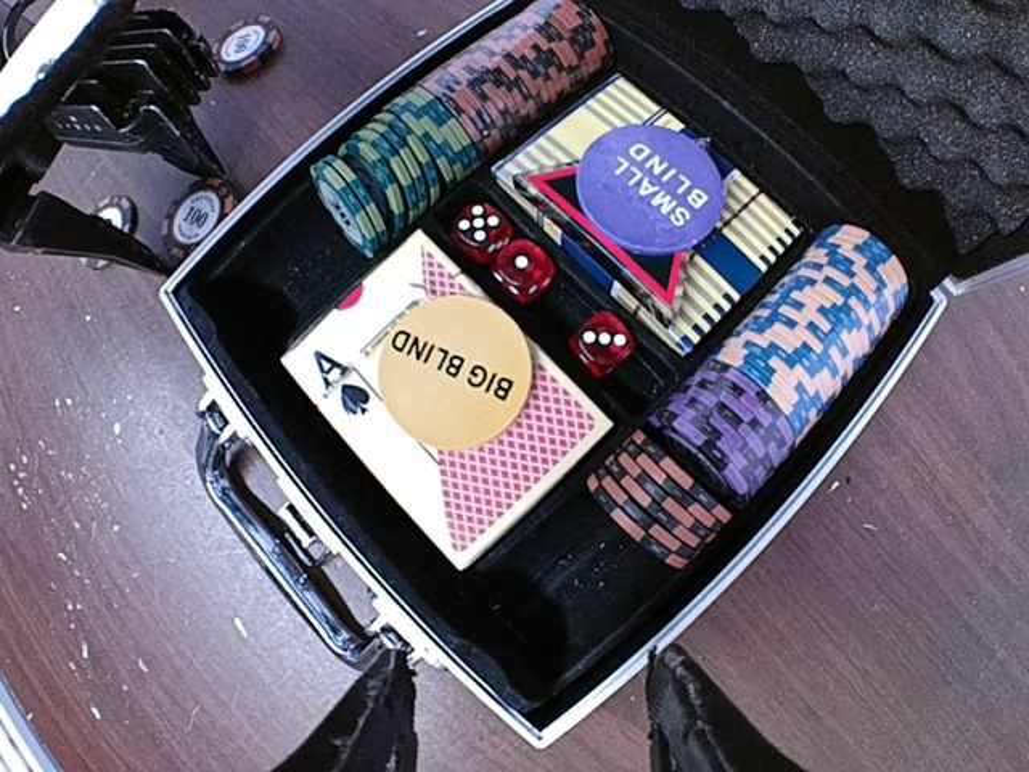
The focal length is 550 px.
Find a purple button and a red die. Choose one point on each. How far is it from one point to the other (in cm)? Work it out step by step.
Purple button: pixel (651, 188), depth ~ 15.7 cm
Red die: pixel (602, 344), depth ~ 17.0 cm
Offset in the image plane ~ 5.0 cm
Depth offset = 17.0 - 15.7 = 1.3 cm
Total distance = sqrt(offset in the image plane**2 + depth offset**2) = sqrt(5.0**2 + 1.3**2) = 5.2 cm
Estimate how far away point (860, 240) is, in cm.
14.8
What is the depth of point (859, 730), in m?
0.160
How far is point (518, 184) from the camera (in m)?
0.173
